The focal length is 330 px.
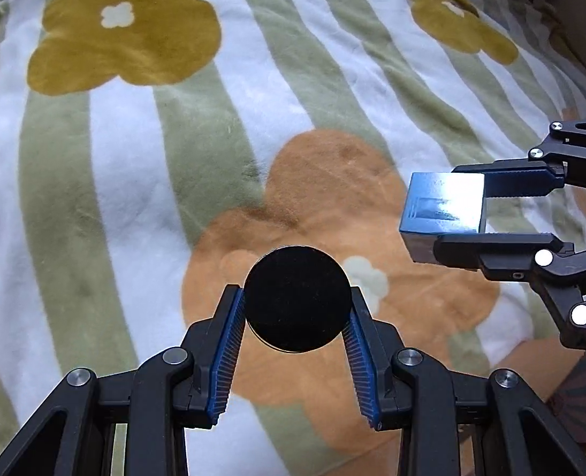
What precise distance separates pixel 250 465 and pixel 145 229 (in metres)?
0.207

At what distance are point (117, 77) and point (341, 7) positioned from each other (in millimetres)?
338

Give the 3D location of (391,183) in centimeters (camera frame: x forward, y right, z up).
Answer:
(30.4, 9.5, 5.2)

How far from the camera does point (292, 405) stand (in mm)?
232

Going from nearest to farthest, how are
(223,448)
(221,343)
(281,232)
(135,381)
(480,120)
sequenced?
(135,381) → (221,343) → (223,448) → (281,232) → (480,120)

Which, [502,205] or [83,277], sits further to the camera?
[502,205]

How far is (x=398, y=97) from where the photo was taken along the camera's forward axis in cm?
35.6

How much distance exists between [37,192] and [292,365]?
26.6 cm

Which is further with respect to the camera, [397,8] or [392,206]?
[397,8]

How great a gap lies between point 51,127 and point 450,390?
35.5 cm

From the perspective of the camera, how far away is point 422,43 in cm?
41.4

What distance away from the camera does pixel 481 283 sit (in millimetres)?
291

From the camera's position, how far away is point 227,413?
221 millimetres

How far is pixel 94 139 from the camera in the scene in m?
0.256

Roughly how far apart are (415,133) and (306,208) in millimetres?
162

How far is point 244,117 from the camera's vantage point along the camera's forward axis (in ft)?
0.960

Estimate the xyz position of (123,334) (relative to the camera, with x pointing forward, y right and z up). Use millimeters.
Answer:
(223, -130, -76)

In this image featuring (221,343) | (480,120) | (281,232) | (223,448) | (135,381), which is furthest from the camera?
(480,120)

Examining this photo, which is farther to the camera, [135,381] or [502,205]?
[502,205]

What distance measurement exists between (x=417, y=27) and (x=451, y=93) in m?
0.152

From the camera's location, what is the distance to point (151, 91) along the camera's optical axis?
28.5cm

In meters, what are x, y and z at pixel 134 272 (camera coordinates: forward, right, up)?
(0.241, -0.126, -0.029)

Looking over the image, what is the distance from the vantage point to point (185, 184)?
26.5cm
